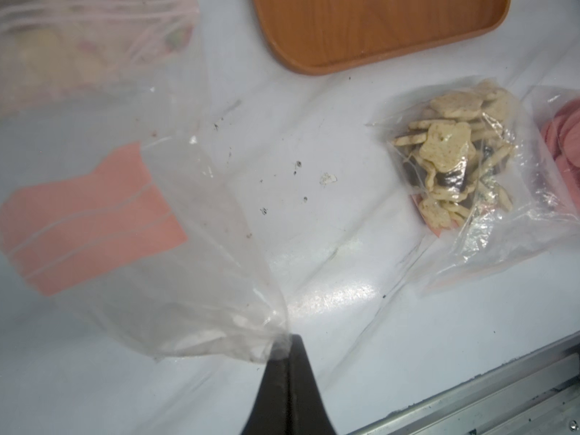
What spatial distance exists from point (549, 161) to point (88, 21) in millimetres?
343

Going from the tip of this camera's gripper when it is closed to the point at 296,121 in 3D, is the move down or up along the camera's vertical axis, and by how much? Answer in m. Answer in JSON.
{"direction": "up", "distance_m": 0.110}

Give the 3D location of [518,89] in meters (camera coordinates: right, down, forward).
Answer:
(0.210, -0.110, 0.222)

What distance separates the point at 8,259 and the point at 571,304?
44.7cm

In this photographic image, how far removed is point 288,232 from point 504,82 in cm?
23.5

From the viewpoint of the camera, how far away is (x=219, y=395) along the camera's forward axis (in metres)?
0.16

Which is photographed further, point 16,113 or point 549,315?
point 549,315

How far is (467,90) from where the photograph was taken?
17.5cm

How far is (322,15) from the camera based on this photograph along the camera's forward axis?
16.8 centimetres

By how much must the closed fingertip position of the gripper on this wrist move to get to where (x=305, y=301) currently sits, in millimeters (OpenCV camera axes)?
(11, 7, 76)

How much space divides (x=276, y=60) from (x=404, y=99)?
4.06 inches

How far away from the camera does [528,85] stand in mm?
225

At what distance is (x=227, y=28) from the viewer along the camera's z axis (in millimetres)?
154

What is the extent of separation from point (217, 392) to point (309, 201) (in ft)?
0.43

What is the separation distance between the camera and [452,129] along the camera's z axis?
15.6 cm

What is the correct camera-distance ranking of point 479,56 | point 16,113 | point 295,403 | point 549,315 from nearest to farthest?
point 295,403 → point 16,113 → point 479,56 → point 549,315

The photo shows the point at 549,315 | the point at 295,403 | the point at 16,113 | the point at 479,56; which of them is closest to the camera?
the point at 295,403

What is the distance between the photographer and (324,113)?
0.566 feet

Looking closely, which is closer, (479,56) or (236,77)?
(236,77)

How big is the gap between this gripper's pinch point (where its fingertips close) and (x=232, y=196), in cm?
9.4

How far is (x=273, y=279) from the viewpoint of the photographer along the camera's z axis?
165 mm

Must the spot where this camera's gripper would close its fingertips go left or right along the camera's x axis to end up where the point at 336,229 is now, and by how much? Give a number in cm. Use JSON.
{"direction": "right", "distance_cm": 3.4}

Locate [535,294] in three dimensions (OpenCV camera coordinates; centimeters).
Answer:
(23.2, 6.8, 23.3)

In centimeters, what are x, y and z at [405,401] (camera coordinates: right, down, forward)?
(9.1, 13.6, 19.6)

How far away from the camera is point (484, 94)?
16.8 cm

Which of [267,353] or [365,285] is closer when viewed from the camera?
[267,353]
